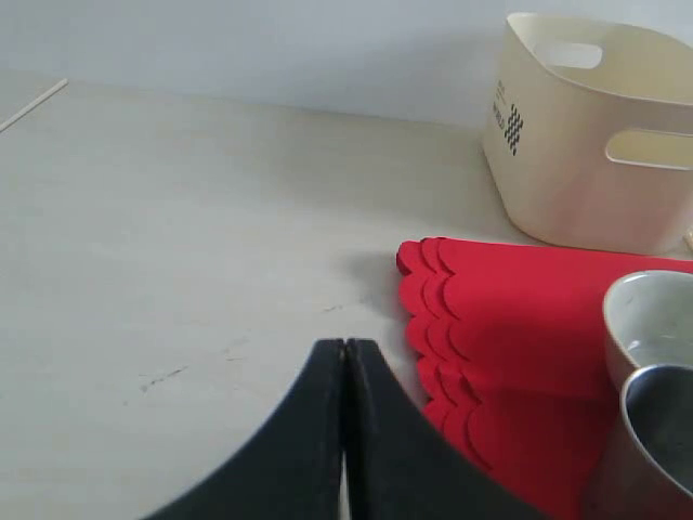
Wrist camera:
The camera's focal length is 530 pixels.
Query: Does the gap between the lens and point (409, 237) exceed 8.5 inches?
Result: yes
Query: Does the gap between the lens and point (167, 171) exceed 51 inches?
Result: no
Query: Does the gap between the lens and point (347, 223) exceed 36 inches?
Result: no
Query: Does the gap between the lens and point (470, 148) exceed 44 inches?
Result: no
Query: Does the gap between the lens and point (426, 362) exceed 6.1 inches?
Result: yes
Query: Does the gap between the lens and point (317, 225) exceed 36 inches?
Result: no
